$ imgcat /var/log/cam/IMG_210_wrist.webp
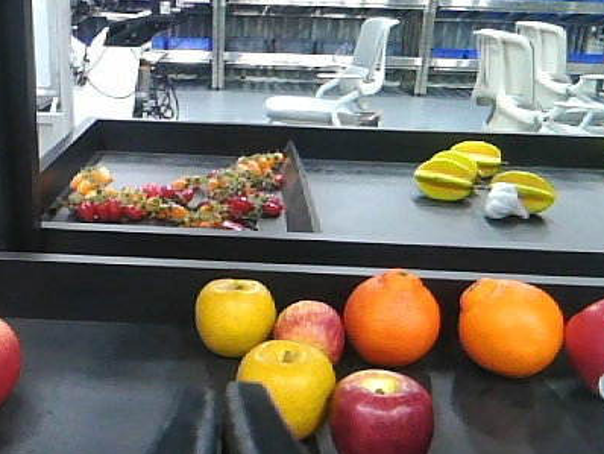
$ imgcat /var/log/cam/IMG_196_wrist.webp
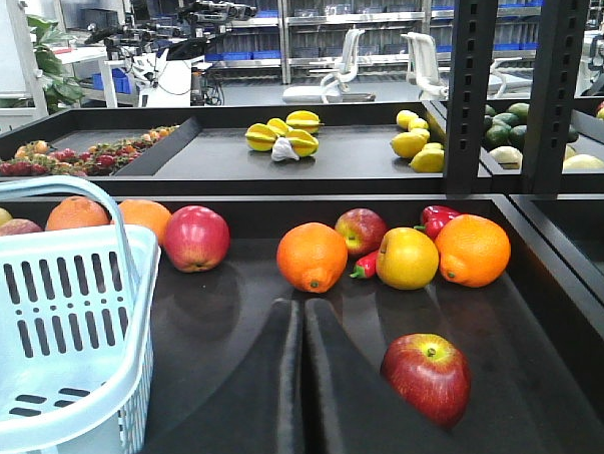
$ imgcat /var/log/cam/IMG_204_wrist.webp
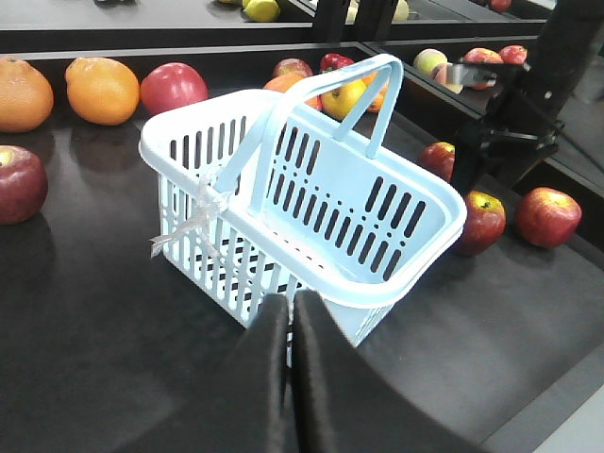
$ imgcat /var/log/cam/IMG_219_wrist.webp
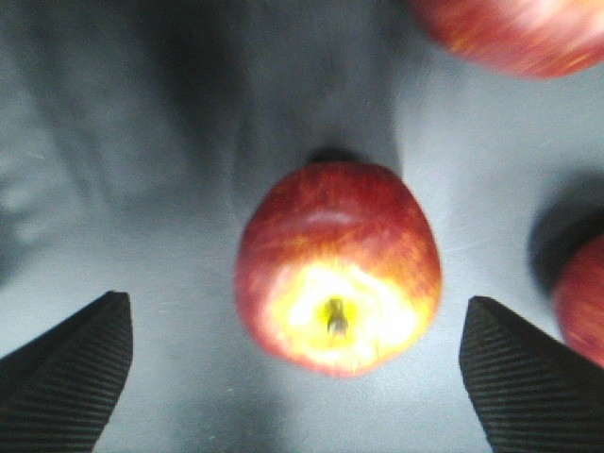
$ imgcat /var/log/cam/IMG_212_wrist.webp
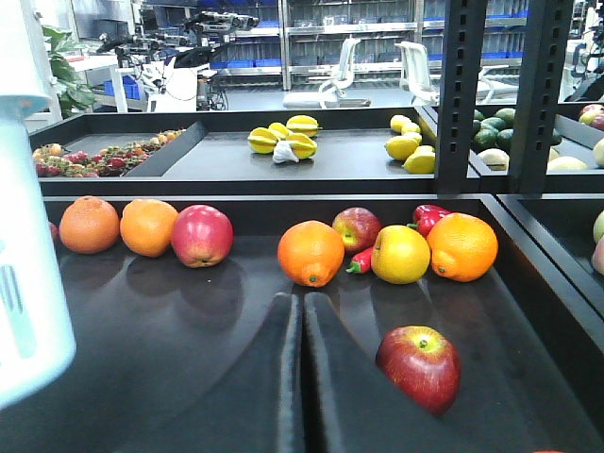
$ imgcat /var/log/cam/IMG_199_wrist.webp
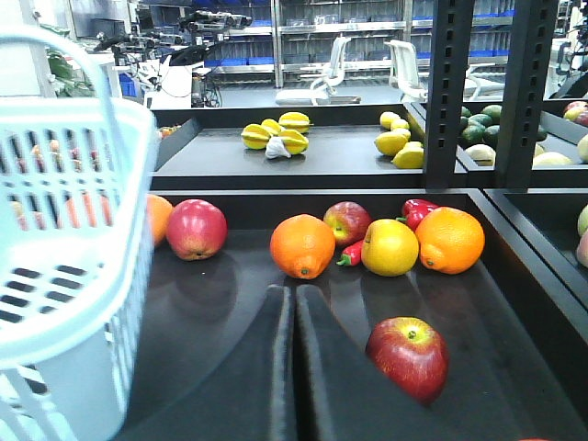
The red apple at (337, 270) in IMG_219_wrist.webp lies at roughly 14 centimeters from the camera.
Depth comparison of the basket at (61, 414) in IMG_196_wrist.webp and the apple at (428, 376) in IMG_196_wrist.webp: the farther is the apple.
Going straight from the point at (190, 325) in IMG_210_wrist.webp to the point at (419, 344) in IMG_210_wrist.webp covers 25 centimeters.
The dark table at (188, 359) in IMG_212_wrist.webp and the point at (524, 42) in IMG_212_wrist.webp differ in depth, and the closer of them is the dark table at (188, 359) in IMG_212_wrist.webp.
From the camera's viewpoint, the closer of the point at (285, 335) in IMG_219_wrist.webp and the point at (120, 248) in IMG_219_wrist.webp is the point at (285, 335) in IMG_219_wrist.webp.
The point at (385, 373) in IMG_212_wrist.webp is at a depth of 43 centimeters.
